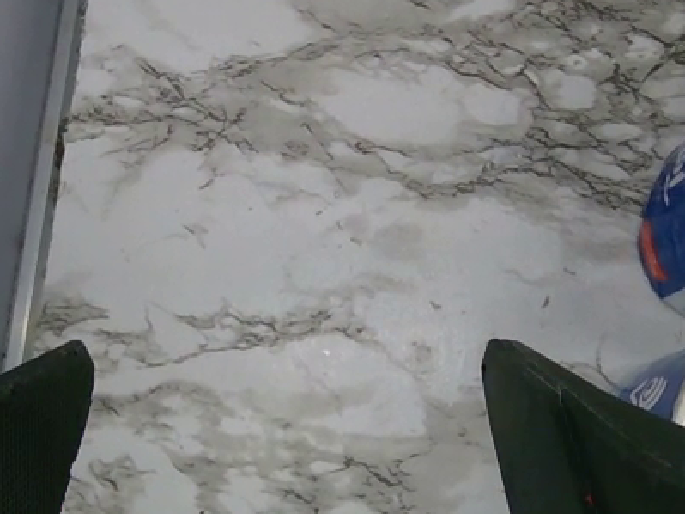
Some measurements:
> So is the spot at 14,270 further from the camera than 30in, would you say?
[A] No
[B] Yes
A
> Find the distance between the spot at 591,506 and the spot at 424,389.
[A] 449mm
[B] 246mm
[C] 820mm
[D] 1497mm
B
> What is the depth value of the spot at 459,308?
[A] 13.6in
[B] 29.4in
A
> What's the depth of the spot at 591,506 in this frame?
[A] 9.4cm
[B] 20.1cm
A
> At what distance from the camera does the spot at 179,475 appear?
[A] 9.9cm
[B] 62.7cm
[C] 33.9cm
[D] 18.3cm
C
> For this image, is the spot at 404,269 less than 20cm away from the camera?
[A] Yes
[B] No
B
